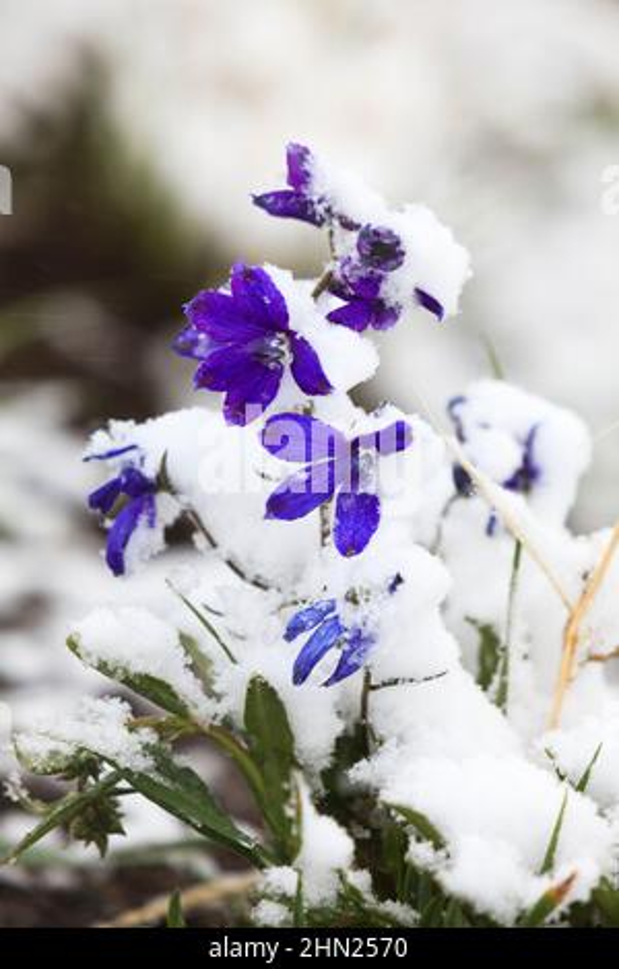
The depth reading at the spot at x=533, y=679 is 49.2cm.
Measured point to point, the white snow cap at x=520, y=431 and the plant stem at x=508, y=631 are 6.1cm apart.
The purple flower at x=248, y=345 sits 39.7cm from the camera.
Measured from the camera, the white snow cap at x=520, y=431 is 49.3cm away.
